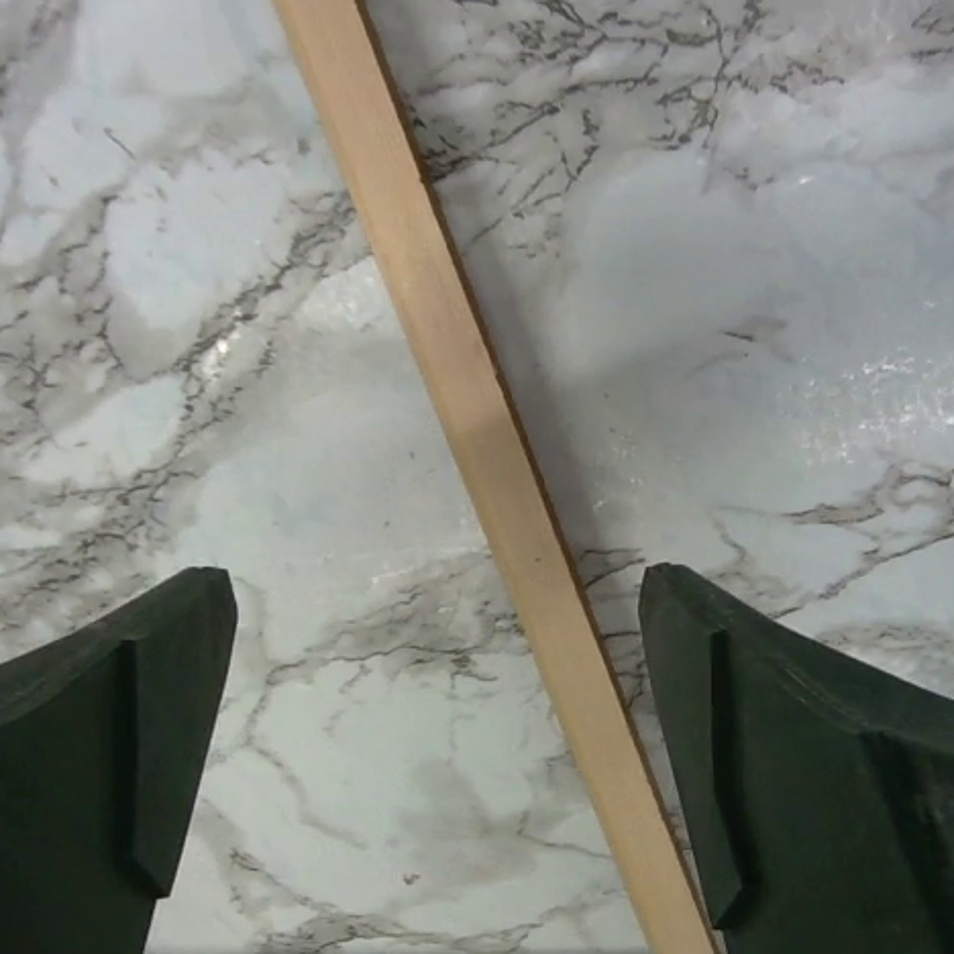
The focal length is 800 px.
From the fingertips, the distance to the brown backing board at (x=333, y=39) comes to 13.3cm.
